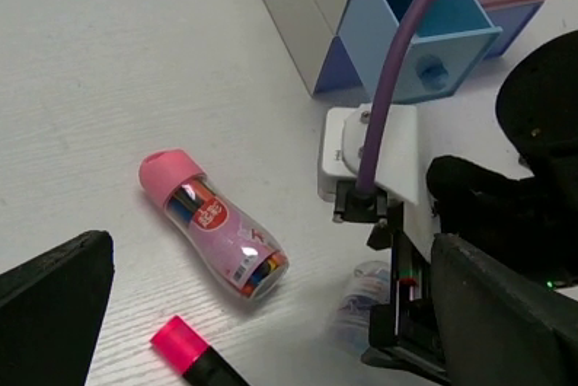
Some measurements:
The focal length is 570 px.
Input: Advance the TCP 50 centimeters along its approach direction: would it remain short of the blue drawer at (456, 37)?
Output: No.
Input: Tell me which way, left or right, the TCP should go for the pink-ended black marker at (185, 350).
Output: Left.
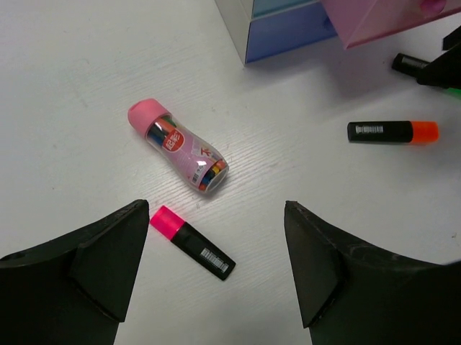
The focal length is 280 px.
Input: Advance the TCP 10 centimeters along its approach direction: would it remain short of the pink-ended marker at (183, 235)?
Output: No.
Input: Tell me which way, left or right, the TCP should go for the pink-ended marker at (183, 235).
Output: Left.
